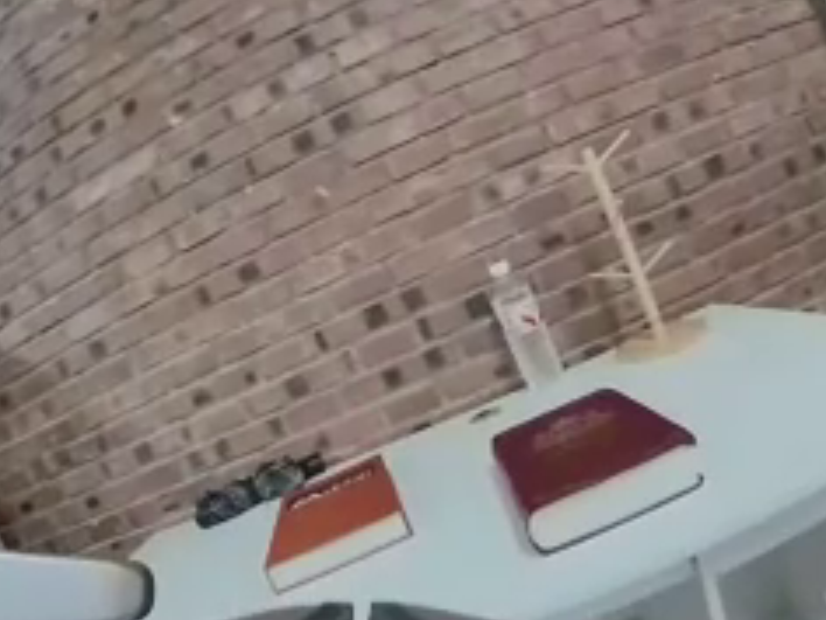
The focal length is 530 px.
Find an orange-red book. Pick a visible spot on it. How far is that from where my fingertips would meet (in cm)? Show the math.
Where the fingertips would meet: at (328, 593), depth ≈ 10.7 cm
Orange-red book: at (337, 520), depth ≈ 61.1 cm
Forward = object depth - fingertip depth = 61.1 - 10.7 = 50.4 cm
Right of the fingertips ≈ -2.1 cm
Down from the fingertips ≈ 15.5 cm
Total distance = sqrt(forward^2 + right^2 + down^2) = sqrt(50.4^2 + (-2.1)^2 + 15.5^2) = 52.8 cm
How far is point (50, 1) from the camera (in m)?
0.96
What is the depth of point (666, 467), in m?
0.39
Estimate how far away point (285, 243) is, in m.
0.97
